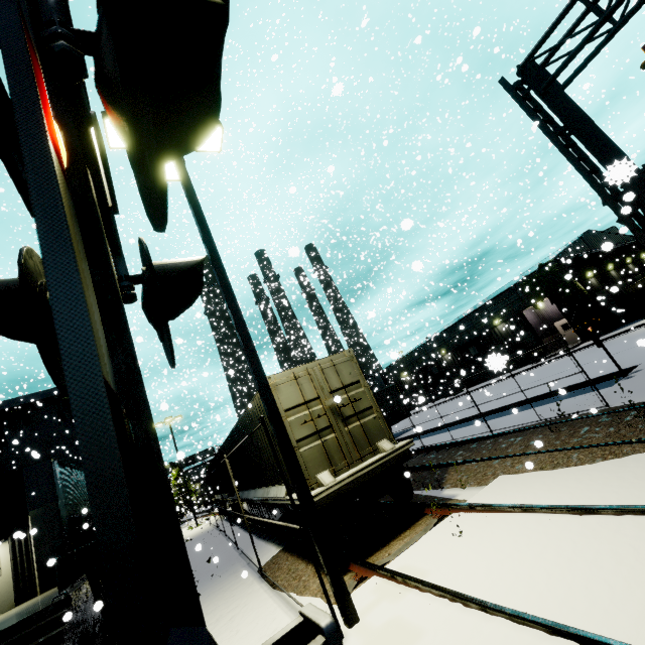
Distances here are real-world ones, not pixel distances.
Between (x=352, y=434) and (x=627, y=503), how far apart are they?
479 cm

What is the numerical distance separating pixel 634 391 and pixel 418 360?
39.9m

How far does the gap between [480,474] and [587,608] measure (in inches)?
204

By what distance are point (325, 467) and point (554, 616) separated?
462cm

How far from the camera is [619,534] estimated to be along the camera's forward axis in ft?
12.3

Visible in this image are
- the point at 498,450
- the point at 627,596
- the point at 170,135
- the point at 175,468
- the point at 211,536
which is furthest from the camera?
the point at 175,468

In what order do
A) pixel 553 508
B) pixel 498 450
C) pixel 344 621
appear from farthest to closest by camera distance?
pixel 498 450 → pixel 553 508 → pixel 344 621

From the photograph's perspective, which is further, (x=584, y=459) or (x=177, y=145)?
(x=584, y=459)

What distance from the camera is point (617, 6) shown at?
6879 millimetres

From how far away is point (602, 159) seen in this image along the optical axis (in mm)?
7820

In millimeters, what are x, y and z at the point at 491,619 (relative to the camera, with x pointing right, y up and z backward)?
(1770, -3111, -3381)

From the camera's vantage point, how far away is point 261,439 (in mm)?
9414

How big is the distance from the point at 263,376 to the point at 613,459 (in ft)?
20.4

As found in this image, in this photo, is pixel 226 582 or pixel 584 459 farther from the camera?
pixel 226 582

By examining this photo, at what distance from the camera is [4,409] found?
1056 inches

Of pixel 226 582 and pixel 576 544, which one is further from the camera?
pixel 226 582

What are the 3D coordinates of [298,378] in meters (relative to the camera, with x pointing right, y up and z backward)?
(-0.58, -1.37, -7.87)

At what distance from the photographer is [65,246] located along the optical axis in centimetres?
73

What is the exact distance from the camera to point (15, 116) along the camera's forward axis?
0.81 meters

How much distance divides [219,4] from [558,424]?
35.5ft

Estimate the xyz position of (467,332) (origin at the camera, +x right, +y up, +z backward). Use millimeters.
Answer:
(17938, -1188, -40000)

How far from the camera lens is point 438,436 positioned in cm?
1866

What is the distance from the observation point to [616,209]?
25.1 ft
